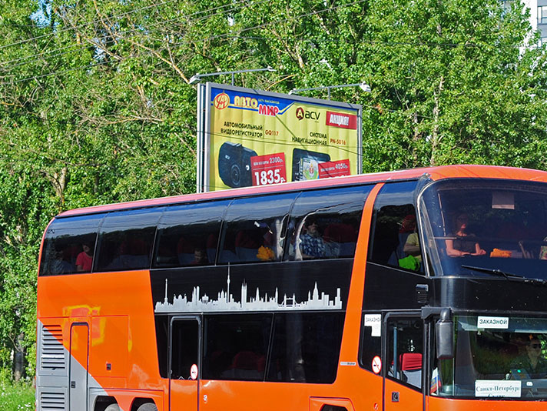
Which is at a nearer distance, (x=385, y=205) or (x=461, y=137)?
(x=385, y=205)

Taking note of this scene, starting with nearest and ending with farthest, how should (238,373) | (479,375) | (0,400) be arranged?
(479,375) < (238,373) < (0,400)

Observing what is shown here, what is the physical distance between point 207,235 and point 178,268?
30.0 inches

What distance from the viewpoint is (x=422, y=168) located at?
16024mm

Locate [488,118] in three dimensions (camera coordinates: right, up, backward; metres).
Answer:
(6.92, 2.79, -43.82)

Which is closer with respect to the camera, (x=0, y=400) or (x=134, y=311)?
(x=134, y=311)

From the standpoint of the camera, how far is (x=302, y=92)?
150 feet

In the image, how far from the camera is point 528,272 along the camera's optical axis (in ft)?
50.2

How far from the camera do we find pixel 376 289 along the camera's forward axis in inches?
627

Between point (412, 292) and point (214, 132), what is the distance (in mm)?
19367

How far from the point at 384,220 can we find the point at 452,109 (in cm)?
2712

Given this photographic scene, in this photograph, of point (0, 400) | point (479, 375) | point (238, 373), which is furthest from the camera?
point (0, 400)

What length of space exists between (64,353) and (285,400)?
20.0ft

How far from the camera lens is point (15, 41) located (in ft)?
180

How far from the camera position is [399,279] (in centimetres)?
1559

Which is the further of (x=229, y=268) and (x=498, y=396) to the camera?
(x=229, y=268)

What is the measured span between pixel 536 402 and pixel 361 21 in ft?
114

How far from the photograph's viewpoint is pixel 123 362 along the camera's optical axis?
20469 millimetres

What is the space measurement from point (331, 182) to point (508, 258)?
2.98 meters

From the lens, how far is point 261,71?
160ft

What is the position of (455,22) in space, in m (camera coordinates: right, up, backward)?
(6.14, 6.14, -45.85)

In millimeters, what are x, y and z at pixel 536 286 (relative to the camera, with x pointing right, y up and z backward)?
(2973, -915, -15293)

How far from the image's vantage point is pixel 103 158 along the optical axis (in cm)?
5153
